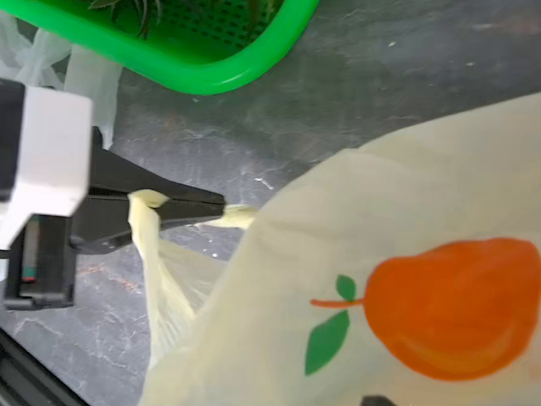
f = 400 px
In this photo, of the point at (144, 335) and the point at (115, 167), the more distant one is the point at (144, 335).
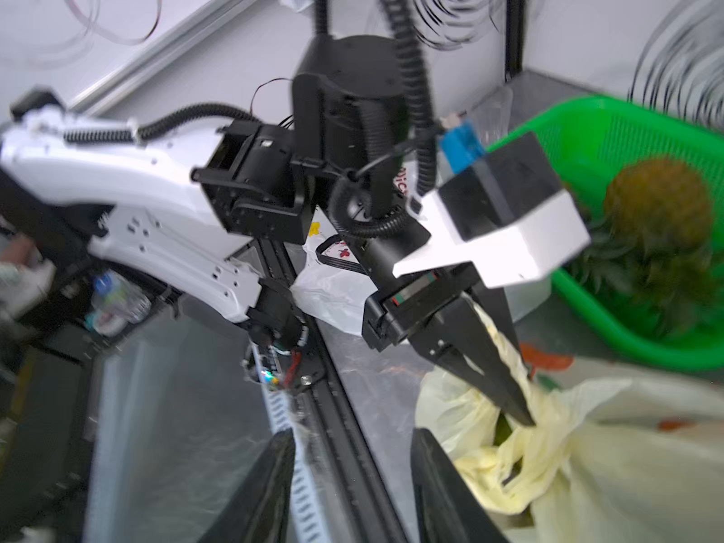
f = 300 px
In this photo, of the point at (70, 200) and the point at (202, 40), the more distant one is the point at (202, 40).
